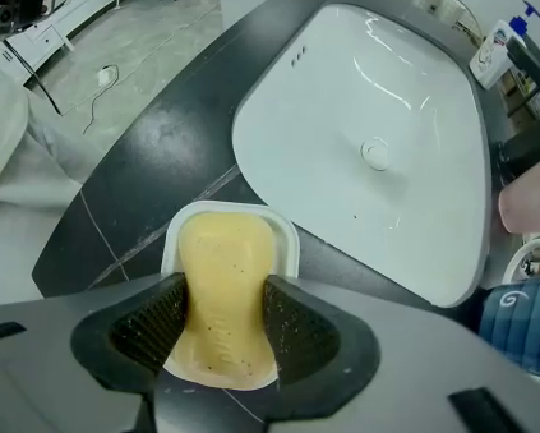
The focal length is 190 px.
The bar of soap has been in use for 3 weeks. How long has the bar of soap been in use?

The bar of soap has been in use for 3 weeks.

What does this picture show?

It shows a gripper around a yellow bar of soap in a white dish, beside a white basin on a dark counter.

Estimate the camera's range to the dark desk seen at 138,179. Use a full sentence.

The picture puts the dark desk seen at 138,179 at a depth of 12.8cm.

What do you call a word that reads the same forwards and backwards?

A word that reads the same in both directions is called a palindrome.

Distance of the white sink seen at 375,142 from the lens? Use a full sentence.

From the look of it, the white sink seen at 375,142 is 16.4cm from the camera.

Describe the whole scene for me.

A gripper with two dark jaws is positioned around a yellow bar of soap in a white dish on a dark countertop with pale veins. Next to it is a white basin with a round drain, and a bottle with a blue pump stands at the far right. A grey floor with a cable and some white furniture can be seen in the background.

